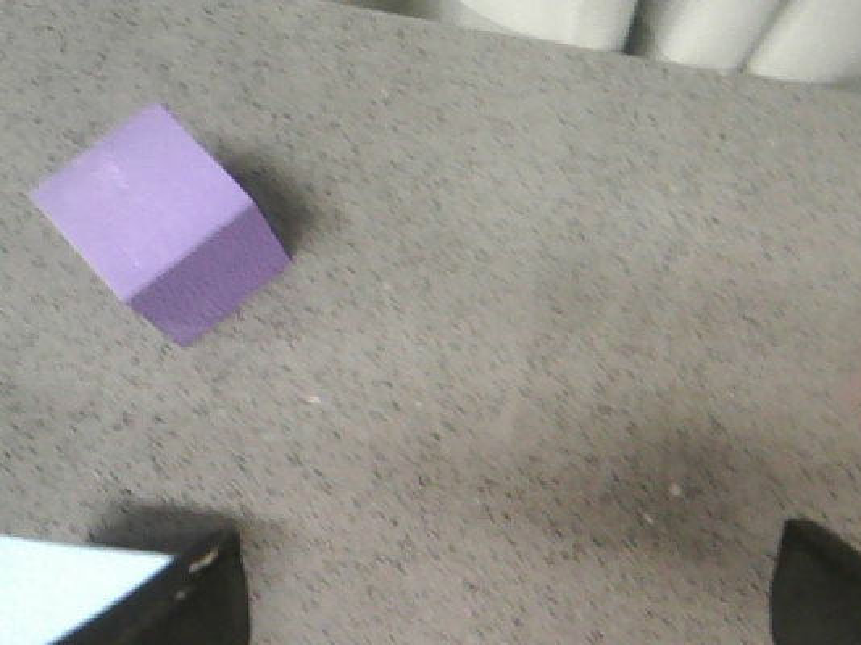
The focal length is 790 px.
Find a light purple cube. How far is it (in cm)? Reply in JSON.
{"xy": [149, 208], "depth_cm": 29.6}
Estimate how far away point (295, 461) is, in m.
0.33
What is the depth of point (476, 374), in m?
0.35
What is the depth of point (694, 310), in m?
0.36
